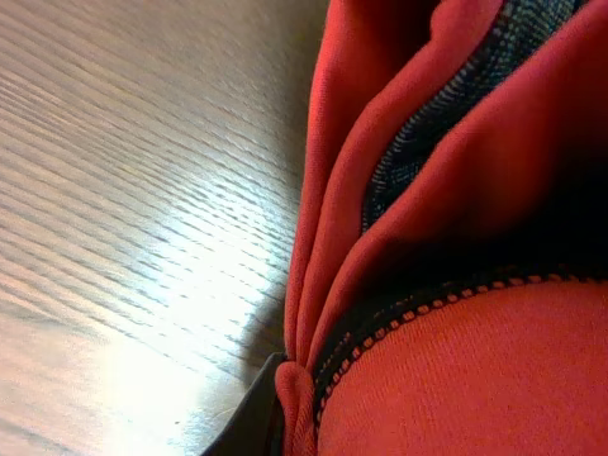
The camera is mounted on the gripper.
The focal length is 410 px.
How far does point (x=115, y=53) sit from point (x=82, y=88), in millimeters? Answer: approximately 18 millimetres
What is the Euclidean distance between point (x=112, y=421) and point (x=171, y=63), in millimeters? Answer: approximately 160 millimetres
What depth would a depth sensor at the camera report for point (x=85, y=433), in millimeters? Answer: approximately 192 millimetres
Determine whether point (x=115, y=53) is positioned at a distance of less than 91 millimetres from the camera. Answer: no
